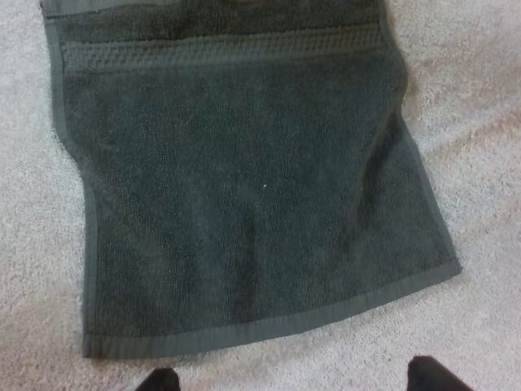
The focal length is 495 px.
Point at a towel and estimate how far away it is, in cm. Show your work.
Position in the image: (245, 187)
Edges: (83, 181), (411, 138)
Apparent size = sqrt((411 - 83)^2 + (181 - 138)^2) = 331 px
Physical size ≈ 24.9 cm
Depth = focal length * physical size / apparent size = 495 * 24.9 / 331 = 37.2 cm
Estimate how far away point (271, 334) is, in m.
0.342
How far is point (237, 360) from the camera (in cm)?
33.4
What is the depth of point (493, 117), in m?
0.416
